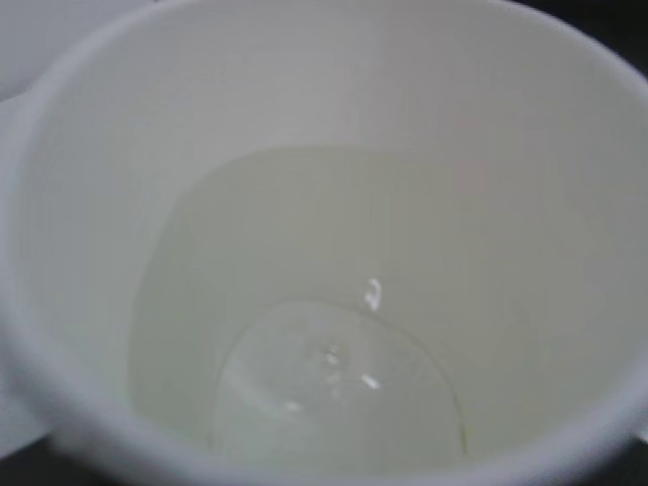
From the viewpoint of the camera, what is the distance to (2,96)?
0.39 meters

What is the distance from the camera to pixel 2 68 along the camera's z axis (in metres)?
0.38

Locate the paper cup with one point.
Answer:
(334, 132)

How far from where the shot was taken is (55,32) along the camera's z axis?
0.41 m
